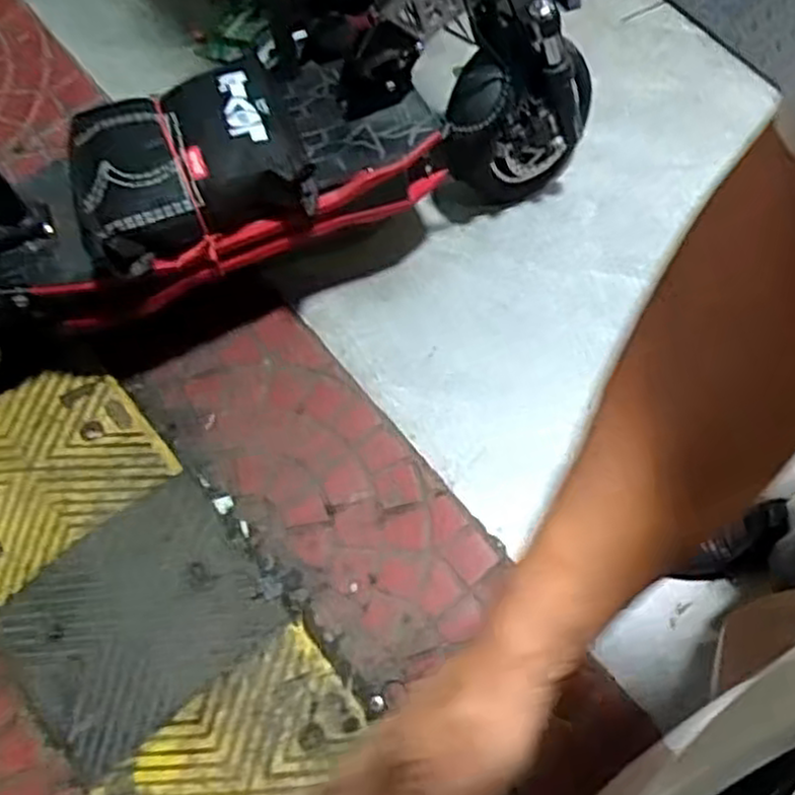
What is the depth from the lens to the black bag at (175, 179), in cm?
91.6
